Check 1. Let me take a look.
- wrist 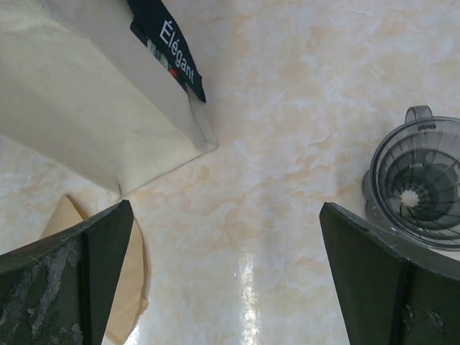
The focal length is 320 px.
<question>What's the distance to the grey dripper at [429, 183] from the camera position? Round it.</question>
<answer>30 centimeters</answer>
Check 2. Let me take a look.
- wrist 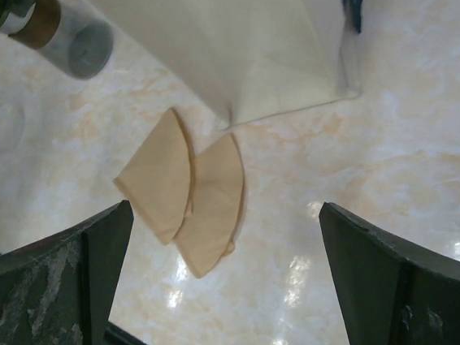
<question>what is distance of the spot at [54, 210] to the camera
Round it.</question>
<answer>43 centimeters</answer>
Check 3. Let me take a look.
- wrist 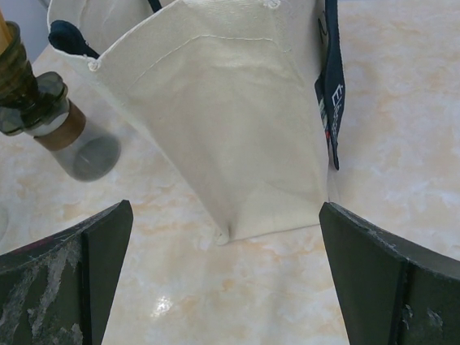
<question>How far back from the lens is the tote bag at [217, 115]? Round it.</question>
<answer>26 centimeters</answer>
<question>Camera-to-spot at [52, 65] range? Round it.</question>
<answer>68 centimeters</answer>
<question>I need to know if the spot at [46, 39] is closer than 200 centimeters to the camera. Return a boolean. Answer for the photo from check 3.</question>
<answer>True</answer>
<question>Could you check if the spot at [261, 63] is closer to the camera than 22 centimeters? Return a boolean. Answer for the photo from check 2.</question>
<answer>False</answer>
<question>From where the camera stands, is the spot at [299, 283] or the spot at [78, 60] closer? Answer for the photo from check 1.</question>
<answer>The spot at [78, 60]</answer>
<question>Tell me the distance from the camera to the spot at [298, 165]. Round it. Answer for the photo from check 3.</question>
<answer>29 centimeters</answer>
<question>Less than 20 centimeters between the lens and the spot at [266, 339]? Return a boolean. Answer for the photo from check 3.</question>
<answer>False</answer>
